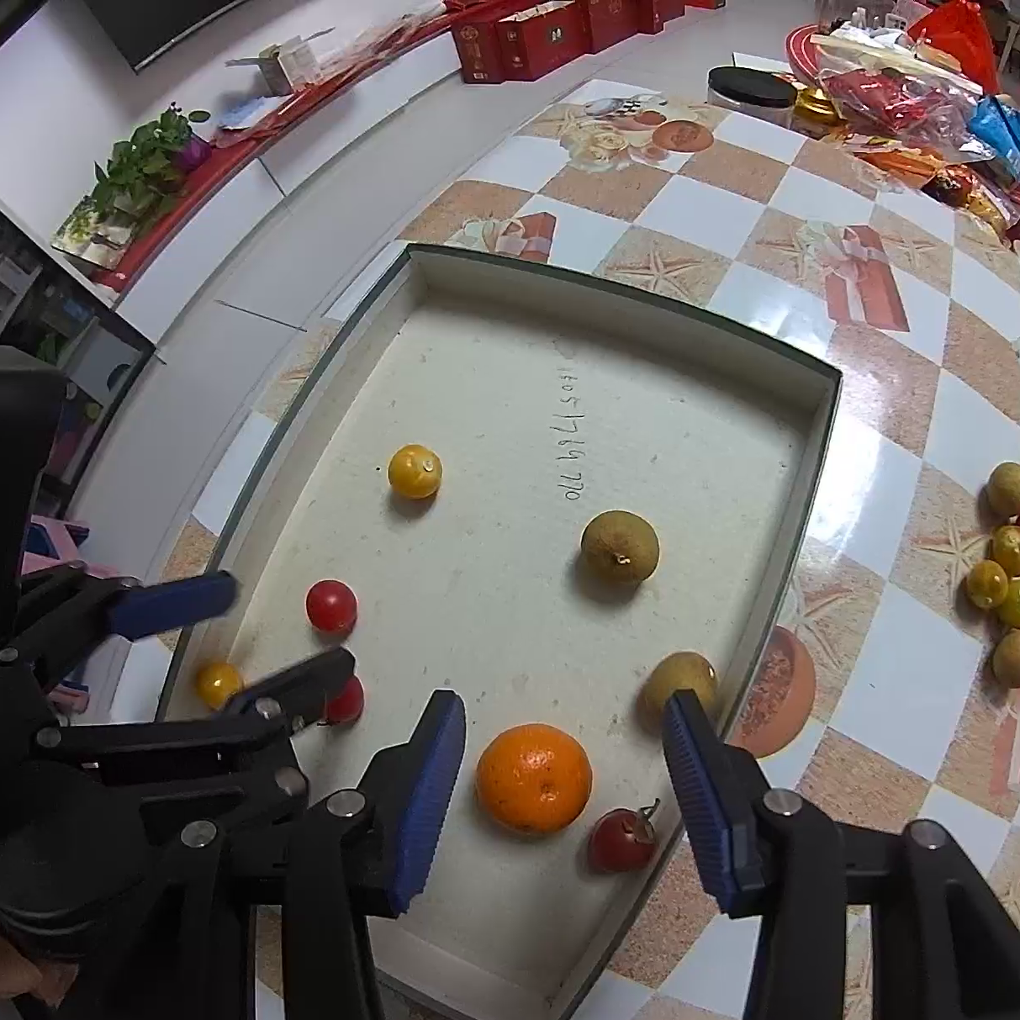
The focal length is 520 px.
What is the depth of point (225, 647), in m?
0.209
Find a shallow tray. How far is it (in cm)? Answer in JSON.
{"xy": [567, 396], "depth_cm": 21.9}
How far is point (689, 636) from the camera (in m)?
0.194
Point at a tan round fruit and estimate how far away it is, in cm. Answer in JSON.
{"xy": [618, 544], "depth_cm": 17.7}
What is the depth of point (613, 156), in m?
0.263
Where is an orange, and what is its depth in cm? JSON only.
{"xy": [534, 776], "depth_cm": 15.8}
